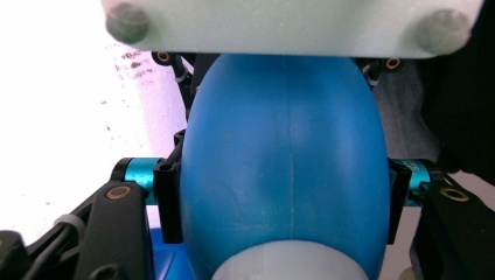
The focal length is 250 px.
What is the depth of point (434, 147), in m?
0.368
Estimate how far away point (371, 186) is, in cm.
6.7
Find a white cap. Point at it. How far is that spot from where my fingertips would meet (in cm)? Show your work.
Where the fingertips would meet: pixel (269, 156), depth ~ 11.4 cm
White cap: pixel (288, 263), depth ~ 5.5 cm
Ahead = object depth - fingertip depth = 5.5 - 11.4 = -5.9 cm
Right of the fingertips ~ -0.1 cm
Down from the fingertips ~ 1.9 cm
Total distance = sqrt(ahead**2 + right**2 + down**2) = sqrt((-5.9)**2 + (-0.1)**2 + 1.9**2) = 6.2 cm
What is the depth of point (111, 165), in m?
0.322
